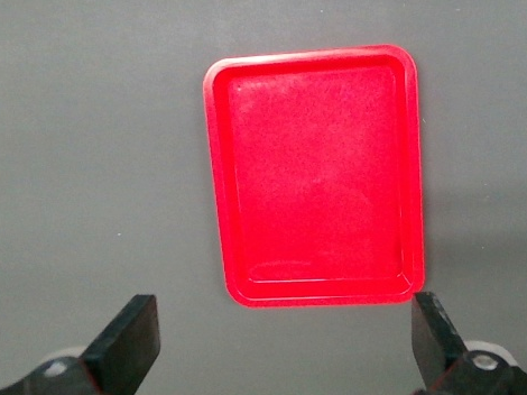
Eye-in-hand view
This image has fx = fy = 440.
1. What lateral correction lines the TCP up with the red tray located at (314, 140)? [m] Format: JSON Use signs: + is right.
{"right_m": 0.010}
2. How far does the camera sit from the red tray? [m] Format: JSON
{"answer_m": 0.568}
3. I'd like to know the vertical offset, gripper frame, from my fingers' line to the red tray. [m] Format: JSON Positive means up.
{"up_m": 0.048}
